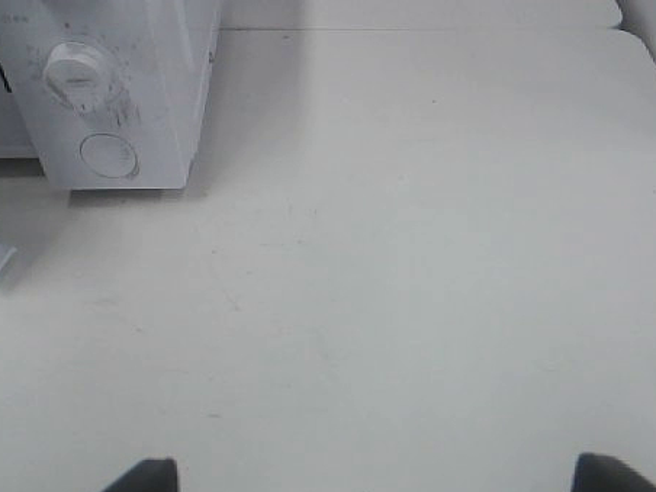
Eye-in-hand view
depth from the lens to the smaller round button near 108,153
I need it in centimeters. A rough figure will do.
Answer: 48 cm
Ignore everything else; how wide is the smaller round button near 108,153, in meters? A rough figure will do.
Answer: 0.03 m
